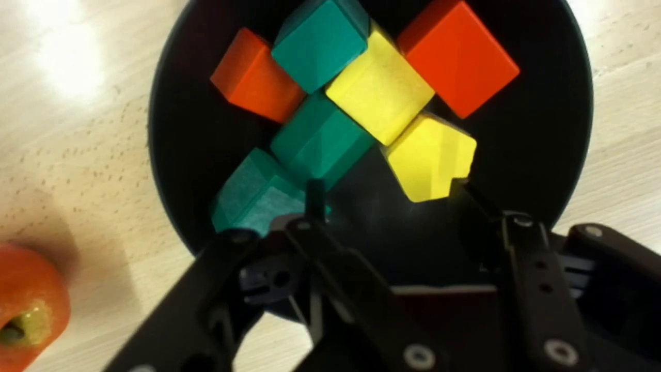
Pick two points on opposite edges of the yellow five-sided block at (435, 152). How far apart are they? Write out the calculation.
True size ≈ 3.8 cm
Edges: (401, 187), (459, 129)
Size in pixels = √((459 - 401)² + (187 - 129)²) = 82 px
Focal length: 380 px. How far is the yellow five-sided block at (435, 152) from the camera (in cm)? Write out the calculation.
Distance from the camera = focal length · true size / size in pixels = 380 · 3.8 / 82 = 17.6 cm
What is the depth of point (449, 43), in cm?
15.4
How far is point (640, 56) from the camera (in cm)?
19.7
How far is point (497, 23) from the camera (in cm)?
16.9
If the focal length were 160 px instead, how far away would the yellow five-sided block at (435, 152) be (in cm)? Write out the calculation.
Distance from the camera = focal length · true size / size in pixels = 160 · 3.8 / 82 = 7.4 cm
